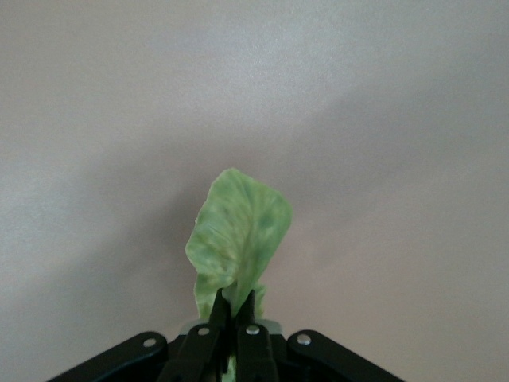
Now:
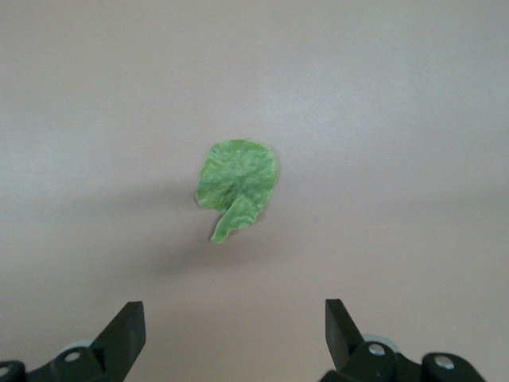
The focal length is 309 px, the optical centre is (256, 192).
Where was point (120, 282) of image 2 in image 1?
out of view
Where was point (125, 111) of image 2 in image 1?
[4, 155]
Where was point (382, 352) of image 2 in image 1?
on the gripper
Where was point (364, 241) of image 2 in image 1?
[453, 209]
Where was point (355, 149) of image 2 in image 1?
[400, 73]
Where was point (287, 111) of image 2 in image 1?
[268, 51]
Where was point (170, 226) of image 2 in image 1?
[160, 299]
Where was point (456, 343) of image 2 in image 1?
out of view
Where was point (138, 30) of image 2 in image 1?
out of view
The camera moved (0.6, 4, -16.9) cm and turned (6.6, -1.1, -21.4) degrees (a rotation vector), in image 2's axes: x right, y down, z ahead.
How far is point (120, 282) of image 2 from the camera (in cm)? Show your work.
Same point in image 1: out of view, so can't triangulate
Depth: about 44.2 cm
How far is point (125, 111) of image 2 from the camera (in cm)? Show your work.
Same point in image 1: (4, 155)
Lens distortion: small
Without the rotation = (4, 155) rotated by (-6.6, 1.1, 21.4) degrees = (42, 105)
Parallax in x = 42 - 125 = -83 px
Pixels from centre = 42 - 256 = -214 px
Depth = (focal length * move right - pixels from centre * move ahead) / parallax = (309 * 0.6 - (-214) * (-16.9)) / (-83) = (185.4 - 3616.6) / (-83) = -3431.2 / (-83) = 41.3 cm
